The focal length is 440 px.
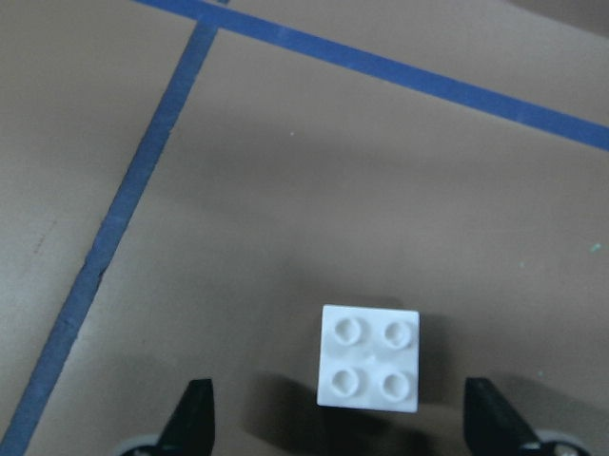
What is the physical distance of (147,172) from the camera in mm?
177

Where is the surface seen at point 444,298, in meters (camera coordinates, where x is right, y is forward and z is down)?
(0.051, 0.165, 0.027)

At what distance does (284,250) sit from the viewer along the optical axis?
17.0 cm

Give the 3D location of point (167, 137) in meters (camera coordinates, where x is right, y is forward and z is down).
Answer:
(-0.058, 0.180, -0.037)

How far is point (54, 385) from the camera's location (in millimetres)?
162

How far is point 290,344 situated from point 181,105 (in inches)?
4.19

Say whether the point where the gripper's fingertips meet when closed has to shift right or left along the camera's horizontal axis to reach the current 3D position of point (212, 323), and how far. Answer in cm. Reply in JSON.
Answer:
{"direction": "left", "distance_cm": 4.8}

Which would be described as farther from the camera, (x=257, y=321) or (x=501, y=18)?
(x=501, y=18)

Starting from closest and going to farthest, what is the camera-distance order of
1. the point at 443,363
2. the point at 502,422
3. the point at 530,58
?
the point at 502,422 < the point at 443,363 < the point at 530,58

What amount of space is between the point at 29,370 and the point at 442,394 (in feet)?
0.50

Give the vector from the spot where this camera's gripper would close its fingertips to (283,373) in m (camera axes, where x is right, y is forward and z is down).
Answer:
(-0.021, 0.001, -0.005)

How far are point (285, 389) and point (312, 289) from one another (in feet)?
0.12

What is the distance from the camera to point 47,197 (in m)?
0.18

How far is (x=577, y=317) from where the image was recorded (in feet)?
0.53

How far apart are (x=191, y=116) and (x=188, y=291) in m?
0.07

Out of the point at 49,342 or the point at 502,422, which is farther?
the point at 49,342

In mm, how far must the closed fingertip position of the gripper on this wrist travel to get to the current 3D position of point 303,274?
44

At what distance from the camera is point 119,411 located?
0.527ft

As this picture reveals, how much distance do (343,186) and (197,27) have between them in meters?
0.10

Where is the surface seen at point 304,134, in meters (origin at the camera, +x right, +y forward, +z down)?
(-0.001, 0.179, -0.038)

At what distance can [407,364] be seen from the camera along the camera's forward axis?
0.460ft

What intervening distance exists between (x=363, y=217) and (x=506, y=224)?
0.181 feet

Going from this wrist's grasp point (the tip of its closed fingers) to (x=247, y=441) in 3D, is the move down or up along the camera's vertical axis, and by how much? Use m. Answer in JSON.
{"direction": "down", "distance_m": 0.018}

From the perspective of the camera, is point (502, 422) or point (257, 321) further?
point (257, 321)

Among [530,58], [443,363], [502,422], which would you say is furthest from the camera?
[530,58]

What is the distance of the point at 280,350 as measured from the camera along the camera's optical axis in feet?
0.54

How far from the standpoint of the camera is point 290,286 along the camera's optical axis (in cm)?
16.7
